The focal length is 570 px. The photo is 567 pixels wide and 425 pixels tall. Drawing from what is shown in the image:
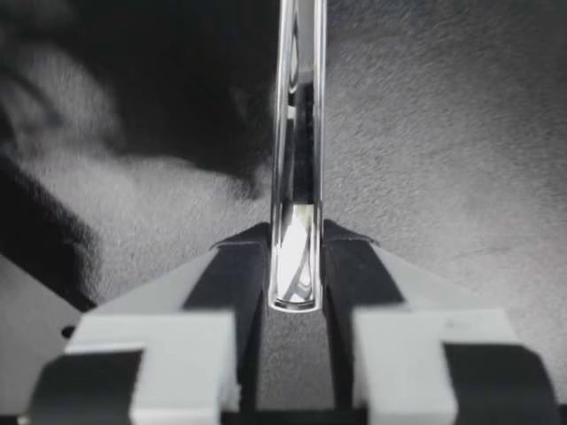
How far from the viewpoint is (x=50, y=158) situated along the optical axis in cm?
16.2

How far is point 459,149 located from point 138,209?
0.114 metres

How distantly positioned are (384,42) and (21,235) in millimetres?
126

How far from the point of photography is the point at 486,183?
0.217 m

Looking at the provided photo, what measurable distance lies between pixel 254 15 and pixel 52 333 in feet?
0.353

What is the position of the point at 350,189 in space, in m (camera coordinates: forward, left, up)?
(0.200, -0.017, 0.007)

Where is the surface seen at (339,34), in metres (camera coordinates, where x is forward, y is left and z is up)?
(0.170, -0.012, 0.053)

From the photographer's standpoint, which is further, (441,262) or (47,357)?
(441,262)

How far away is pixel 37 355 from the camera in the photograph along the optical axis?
0.165m

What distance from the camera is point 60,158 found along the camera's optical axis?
6.42 inches

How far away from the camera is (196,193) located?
7.16 inches

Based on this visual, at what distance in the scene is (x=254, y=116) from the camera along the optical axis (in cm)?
17.4

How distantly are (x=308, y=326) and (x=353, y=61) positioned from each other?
0.108 metres

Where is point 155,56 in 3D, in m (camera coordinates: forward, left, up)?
(0.156, 0.040, 0.042)

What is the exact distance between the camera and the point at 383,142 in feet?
0.636

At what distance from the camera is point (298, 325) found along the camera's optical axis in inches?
8.92

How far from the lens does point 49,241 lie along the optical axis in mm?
176

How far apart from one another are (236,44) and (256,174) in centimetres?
4.3

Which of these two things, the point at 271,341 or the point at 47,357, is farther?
the point at 271,341
